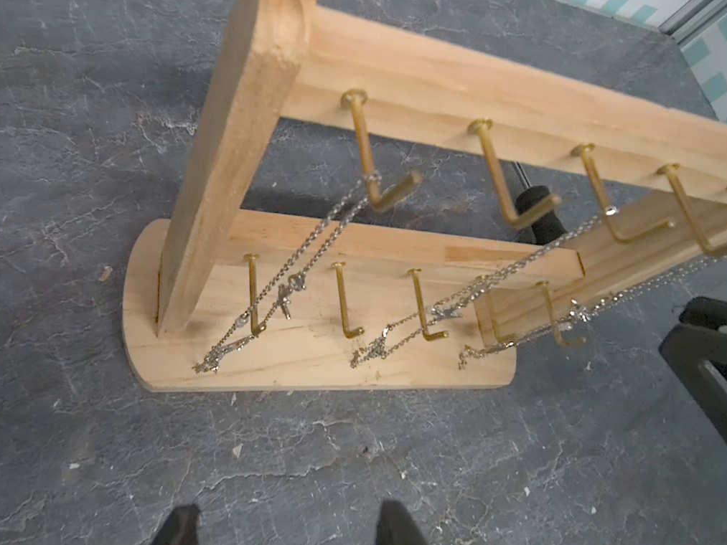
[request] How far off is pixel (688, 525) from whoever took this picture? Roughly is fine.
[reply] ~38 cm
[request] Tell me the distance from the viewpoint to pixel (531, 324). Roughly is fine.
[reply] ~30 cm
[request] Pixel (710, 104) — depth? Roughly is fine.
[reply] ~69 cm
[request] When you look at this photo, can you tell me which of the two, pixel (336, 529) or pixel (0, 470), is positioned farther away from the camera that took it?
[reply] Pixel (336, 529)
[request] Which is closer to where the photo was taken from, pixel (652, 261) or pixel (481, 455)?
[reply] Pixel (652, 261)
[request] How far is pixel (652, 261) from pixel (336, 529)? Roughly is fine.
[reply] ~19 cm
